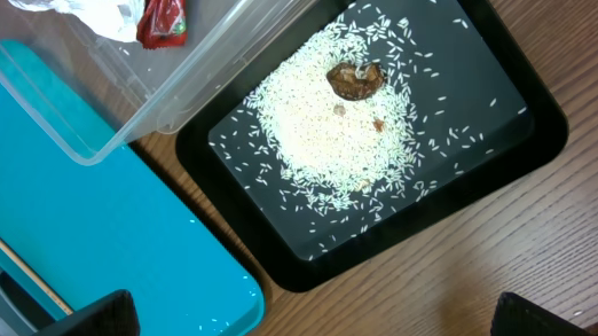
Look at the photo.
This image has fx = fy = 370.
distance, fingertips to the black tray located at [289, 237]:
28.6 cm.
